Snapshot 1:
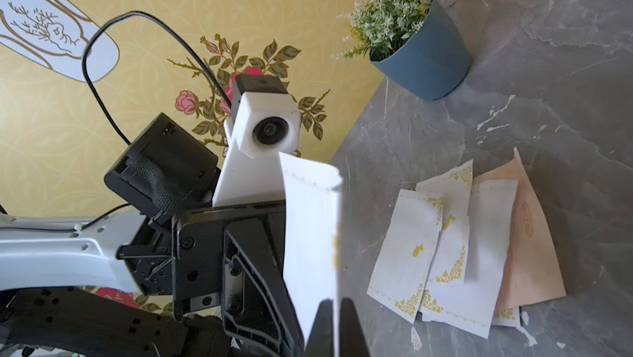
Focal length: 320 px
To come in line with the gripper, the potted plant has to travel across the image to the left.
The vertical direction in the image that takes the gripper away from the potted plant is down.
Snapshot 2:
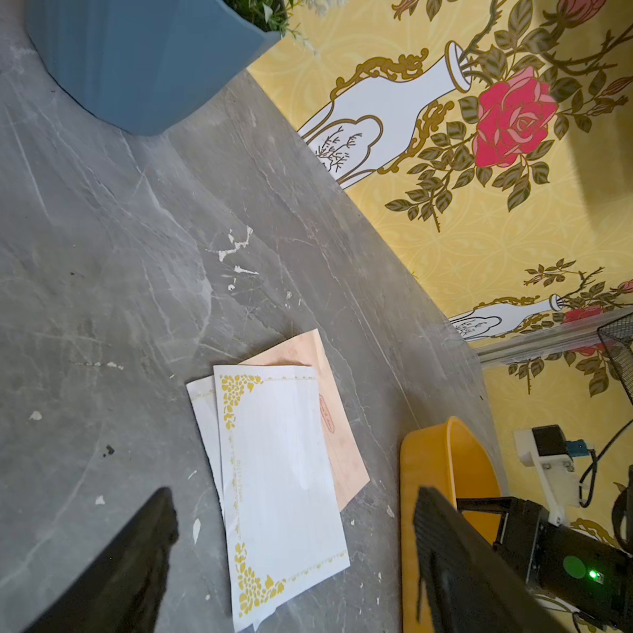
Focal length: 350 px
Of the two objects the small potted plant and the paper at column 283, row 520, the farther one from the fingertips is the small potted plant.
